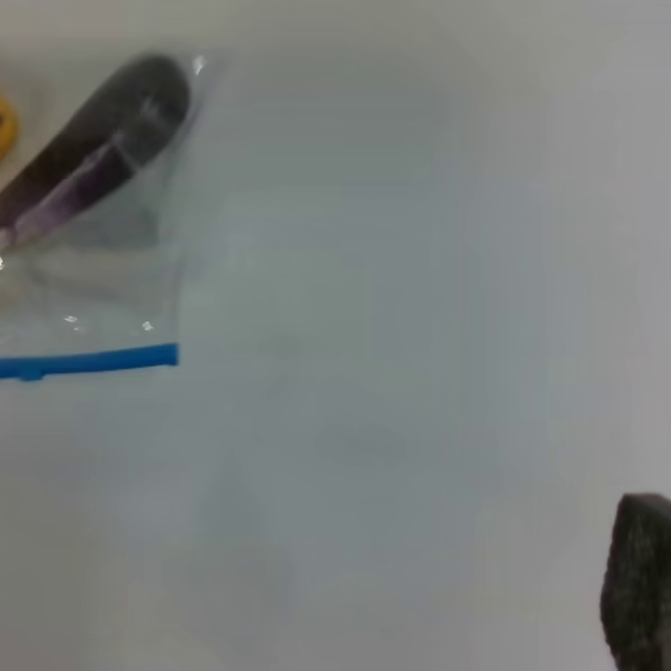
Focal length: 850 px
The sideways correction needed to align the end effector with the blue strip is 11.4 centimetres left.
The gripper's remaining advance to be level with the blue strip is 32.2 centimetres.
